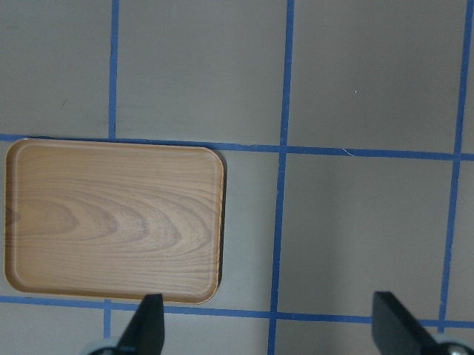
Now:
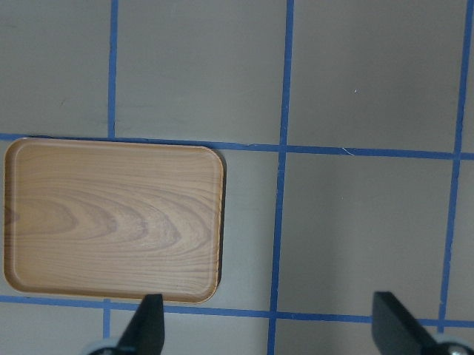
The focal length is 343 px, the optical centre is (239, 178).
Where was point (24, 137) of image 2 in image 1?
[25, 138]
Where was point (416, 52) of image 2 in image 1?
[416, 53]
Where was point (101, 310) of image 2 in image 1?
[102, 310]
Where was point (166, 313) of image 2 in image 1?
[166, 314]
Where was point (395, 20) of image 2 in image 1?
[395, 21]
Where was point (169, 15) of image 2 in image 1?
[170, 16]
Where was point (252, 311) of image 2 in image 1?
[252, 312]
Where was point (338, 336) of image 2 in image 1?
[338, 336]
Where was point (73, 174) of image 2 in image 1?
[74, 174]
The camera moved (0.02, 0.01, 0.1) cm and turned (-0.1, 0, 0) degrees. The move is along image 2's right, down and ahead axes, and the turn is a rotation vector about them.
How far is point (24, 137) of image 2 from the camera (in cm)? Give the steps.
Same point in image 1: (25, 138)
Lens distortion: small
With the camera's turn undone = (25, 138) rotated by (0.1, 0, 0) degrees = (25, 137)
Disparity in x = 25 - 24 = 1 px, too small to triangulate
Depth ≈ 49.2 cm
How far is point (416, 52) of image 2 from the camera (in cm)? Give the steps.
Same point in image 1: (416, 53)
Lens distortion: small
With the camera's turn undone = (416, 53) rotated by (0.1, 0, 0) degrees = (416, 52)
Disparity in x = 416 - 416 = 0 px, too small to triangulate
Depth ≈ 47.5 cm
